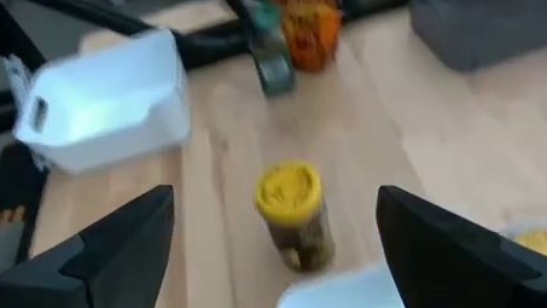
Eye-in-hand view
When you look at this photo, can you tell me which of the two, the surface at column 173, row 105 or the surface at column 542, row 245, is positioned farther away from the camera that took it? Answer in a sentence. Comparing how far the surface at column 173, row 105 and the surface at column 542, row 245 are from the camera, the farther is the surface at column 173, row 105.
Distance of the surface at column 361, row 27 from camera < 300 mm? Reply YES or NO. NO
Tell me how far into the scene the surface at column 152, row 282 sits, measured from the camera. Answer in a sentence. The range from the camera to the surface at column 152, row 282 is 86 mm.
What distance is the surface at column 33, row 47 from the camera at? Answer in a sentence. The camera is separated from the surface at column 33, row 47 by 487 mm.
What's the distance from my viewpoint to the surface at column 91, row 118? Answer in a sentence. From the viewpoint of this photo, the surface at column 91, row 118 is 527 mm away.
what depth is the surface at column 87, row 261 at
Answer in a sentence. The estimated depth of the surface at column 87, row 261 from the camera is 62 mm.
